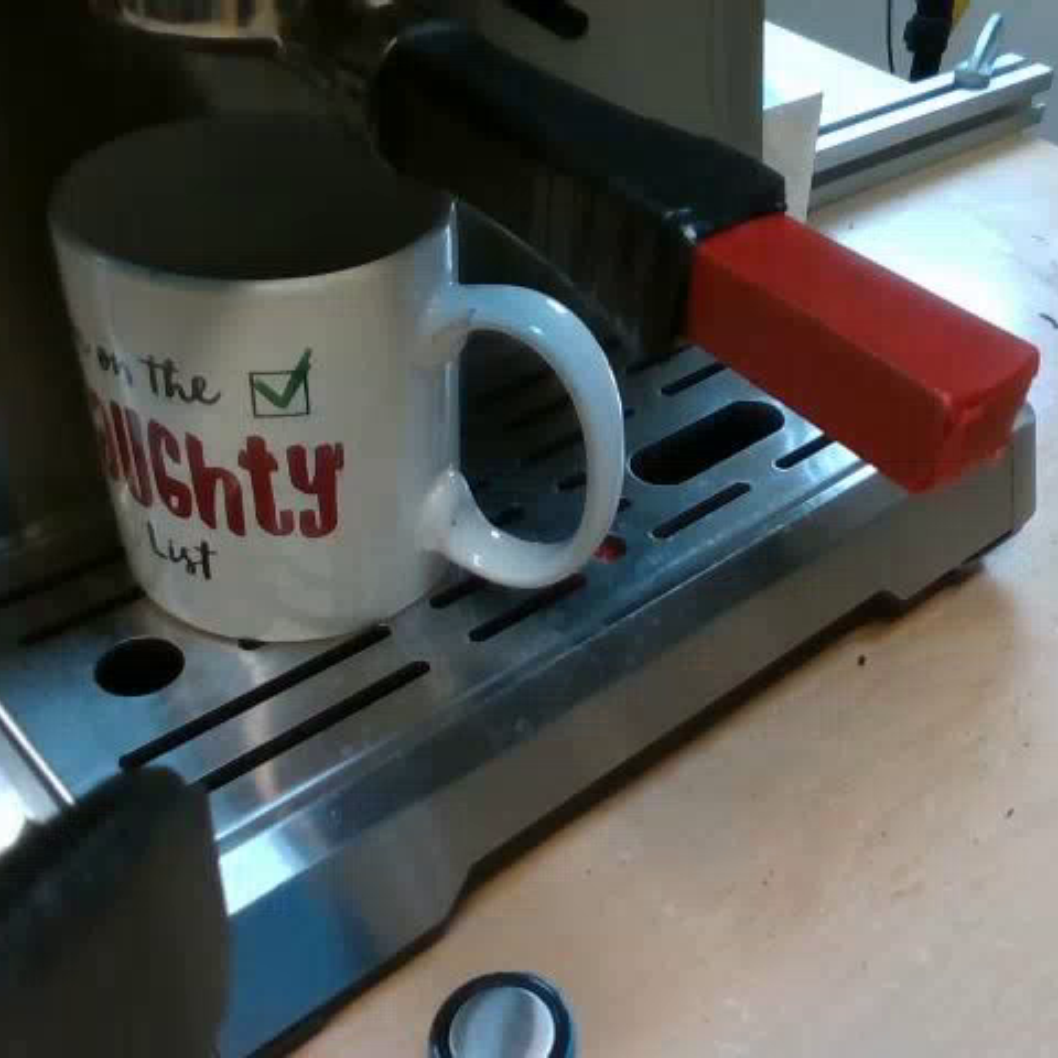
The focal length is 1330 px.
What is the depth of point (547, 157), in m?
0.20
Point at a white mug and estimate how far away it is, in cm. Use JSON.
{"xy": [274, 314], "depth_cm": 25.7}
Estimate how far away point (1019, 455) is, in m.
0.41
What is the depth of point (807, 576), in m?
0.36
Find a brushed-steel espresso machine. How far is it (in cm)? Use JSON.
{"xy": [371, 765], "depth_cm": 28.8}
